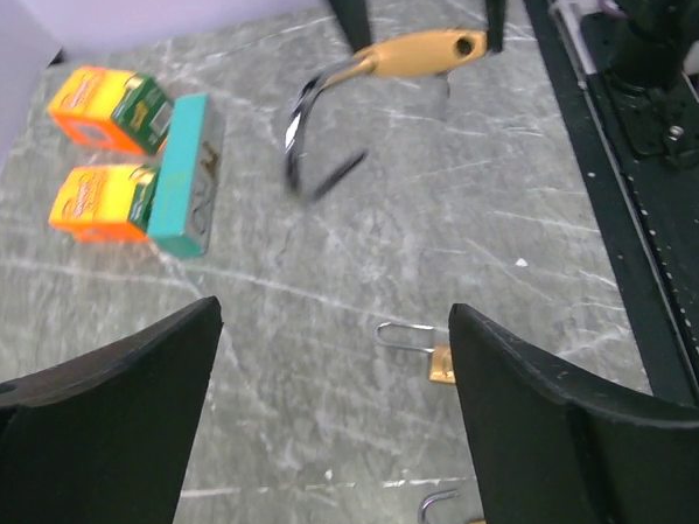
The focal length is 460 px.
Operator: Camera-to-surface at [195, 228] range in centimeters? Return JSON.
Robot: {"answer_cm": 46.6}
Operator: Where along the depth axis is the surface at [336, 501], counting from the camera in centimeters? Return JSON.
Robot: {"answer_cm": 35.7}
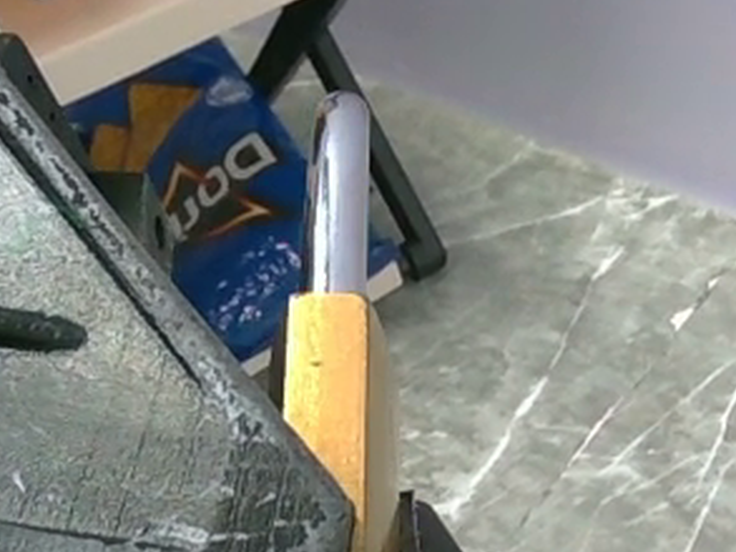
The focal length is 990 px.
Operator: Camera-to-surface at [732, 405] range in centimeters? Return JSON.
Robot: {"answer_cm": 51.5}
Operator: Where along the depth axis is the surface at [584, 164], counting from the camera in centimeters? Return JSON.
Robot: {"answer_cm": 66.6}
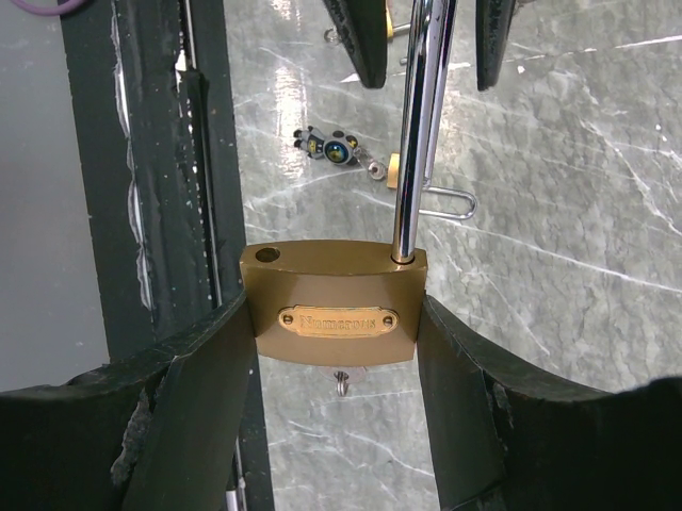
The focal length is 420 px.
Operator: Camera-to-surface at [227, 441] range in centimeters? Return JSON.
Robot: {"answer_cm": 11.1}
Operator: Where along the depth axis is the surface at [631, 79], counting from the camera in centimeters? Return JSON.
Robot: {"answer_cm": 34.1}
